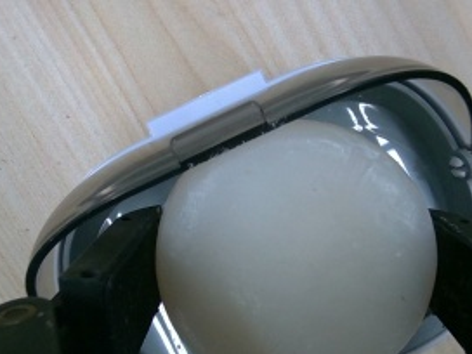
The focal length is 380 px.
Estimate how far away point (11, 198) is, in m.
0.143
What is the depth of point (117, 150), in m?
0.143
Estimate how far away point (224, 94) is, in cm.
14.0
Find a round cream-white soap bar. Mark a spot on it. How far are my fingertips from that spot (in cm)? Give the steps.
Where the fingertips would meet: pixel (287, 237), depth ~ 11.2 cm
Round cream-white soap bar: pixel (297, 250), depth ~ 7.8 cm
Forward = object depth - fingertip depth = 7.8 - 11.2 = -3.4 cm
Right of the fingertips ~ -0.1 cm
Down from the fingertips ~ 0.0 cm
Total distance = sqrt(forward**2 + right**2 + down**2) = sqrt((-3.4)**2 + (-0.1)**2 + 0.0**2) = 3.4 cm
